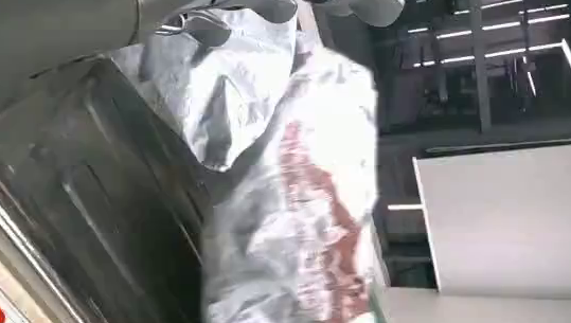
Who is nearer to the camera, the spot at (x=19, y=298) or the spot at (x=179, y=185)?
The spot at (x=19, y=298)

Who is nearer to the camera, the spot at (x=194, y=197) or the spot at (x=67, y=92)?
The spot at (x=67, y=92)

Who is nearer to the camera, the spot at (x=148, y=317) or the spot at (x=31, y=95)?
The spot at (x=31, y=95)

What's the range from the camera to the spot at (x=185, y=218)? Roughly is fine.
33 cm

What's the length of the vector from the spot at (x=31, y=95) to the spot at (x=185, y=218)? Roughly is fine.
15 cm

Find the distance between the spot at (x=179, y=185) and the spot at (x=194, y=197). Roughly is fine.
2 cm

